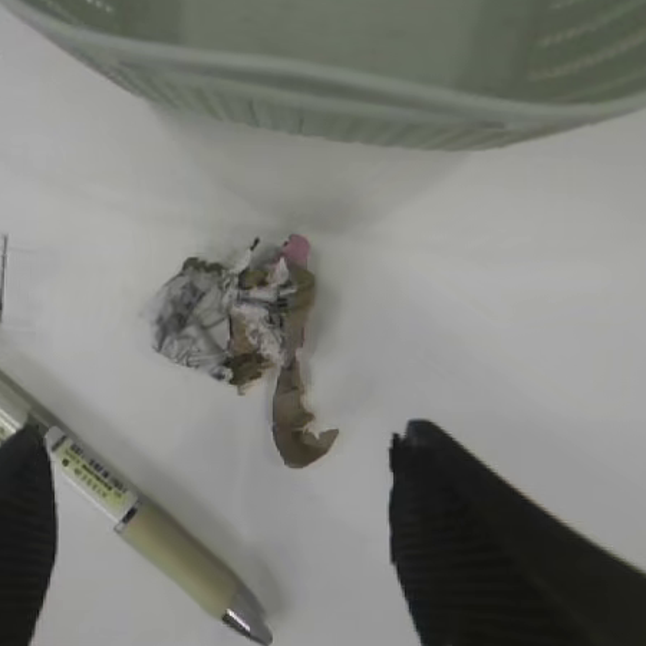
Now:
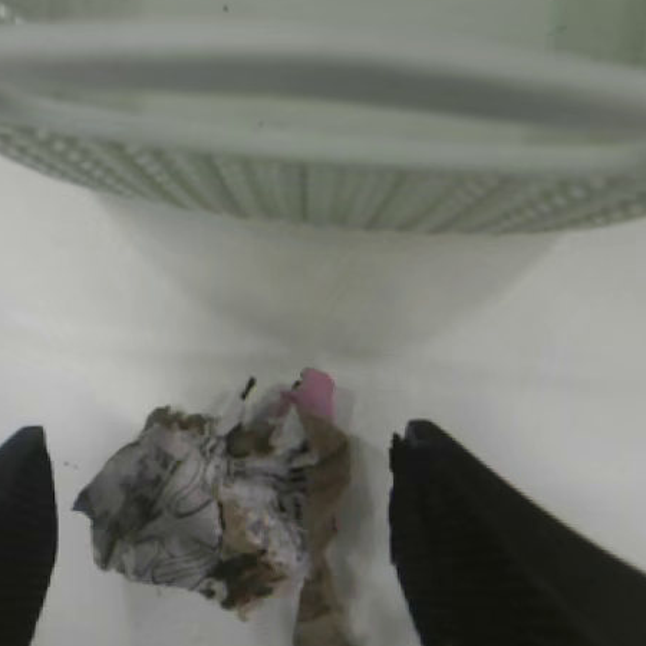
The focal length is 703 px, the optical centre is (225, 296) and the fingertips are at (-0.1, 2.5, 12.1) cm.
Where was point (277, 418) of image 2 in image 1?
[272, 265]
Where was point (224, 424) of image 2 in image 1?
[237, 267]
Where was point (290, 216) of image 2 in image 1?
[289, 129]
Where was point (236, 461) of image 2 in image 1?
[243, 292]
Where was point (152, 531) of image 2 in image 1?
[188, 333]
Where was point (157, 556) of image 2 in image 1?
[190, 348]
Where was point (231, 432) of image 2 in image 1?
[242, 272]
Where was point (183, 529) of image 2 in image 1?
[206, 334]
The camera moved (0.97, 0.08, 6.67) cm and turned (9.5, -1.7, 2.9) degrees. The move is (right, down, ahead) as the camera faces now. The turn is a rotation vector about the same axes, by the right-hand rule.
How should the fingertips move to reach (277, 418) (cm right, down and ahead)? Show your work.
Same point in image 1: (272, 265)
Lens distortion: small
With the camera's turn undone = (272, 265) rotated by (-9.5, 1.7, -2.9) degrees = (295, 379)
Shift in y = 379 - 418 = -39 px
Pixels from centre = 379 - 296 = 83 px
Depth = (focal length * move down - pixels from centre * move ahead) / shift = (703 * 0.08 - 83 * 6.67) / (-39) = (56.24 - 553.61) / (-39) = -497.37 / (-39) = 12.8 cm
Right of the camera = (x - centre x) * depth / focal length = (277 - 225) * 12.8 / 703 = 0.9 cm
Down from the camera = (y - centre y) * depth / focal length = (418 - 296) * 12.8 / 703 = 2.2 cm
From the fingertips = (right, down, depth) - fingertips = (0.9, 2.2, 12.8) - (-0.1, 2.5, 12.1) = (1.0, -0.3, 0.7) cm
Between the fingers? maybe
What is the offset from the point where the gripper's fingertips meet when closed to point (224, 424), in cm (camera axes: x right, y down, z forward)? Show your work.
Same point in image 1: (237, 267)
Lens distortion: small
With the camera's turn undone = (237, 267) rotated by (-9.5, 1.7, -2.9) degrees = (260, 383)
Shift in y = 383 - 424 = -41 px
Pixels from centre = 383 - 296 = 87 px
Depth = (focal length * move down - pixels from centre * move ahead) / shift = (703 * 0.08 - 87 * 6.67) / (-41) = (56.24 - 580.29) / (-41) = -524.05 / (-41) = 12.8 cm
Right of the camera = (x - centre x) * depth / focal length = (224 - 225) * 12.8 / 703 = 0.0 cm
Down from the camera = (y - centre y) * depth / focal length = (424 - 296) * 12.8 / 703 = 2.3 cm
From the fingertips = (right, down, depth) - fingertips = (0.0, 2.3, 12.8) - (-0.1, 2.5, 12.1) = (0.1, -0.2, 0.7) cm
Between the fingers? maybe
